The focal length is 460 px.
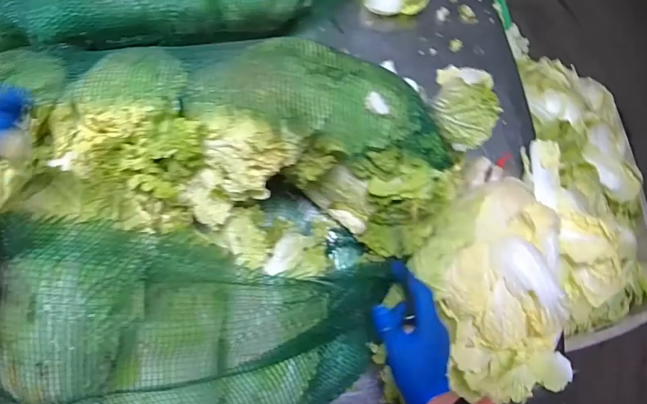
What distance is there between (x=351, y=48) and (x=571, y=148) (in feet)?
1.582

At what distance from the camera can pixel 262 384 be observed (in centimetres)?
44.2

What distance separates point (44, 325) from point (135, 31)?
386 mm

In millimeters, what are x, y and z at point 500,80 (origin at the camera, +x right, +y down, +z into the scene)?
(294, -187, 684)

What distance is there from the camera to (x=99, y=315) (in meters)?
0.335

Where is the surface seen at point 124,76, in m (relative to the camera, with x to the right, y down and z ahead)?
(-0.200, -0.129, 0.421)

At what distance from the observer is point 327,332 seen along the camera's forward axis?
476 mm

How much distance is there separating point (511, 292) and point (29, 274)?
500 millimetres

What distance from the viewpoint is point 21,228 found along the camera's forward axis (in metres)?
0.304

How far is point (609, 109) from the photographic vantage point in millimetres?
921

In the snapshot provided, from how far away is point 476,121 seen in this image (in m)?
0.478

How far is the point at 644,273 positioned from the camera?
0.811 m

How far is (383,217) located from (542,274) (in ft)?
0.698

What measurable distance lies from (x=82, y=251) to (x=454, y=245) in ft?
1.308

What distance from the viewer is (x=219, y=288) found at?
492 mm

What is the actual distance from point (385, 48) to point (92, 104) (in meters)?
0.445

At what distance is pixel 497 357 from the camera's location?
1.757ft

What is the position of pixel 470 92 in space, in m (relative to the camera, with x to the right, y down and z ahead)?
(0.163, -0.114, 0.467)
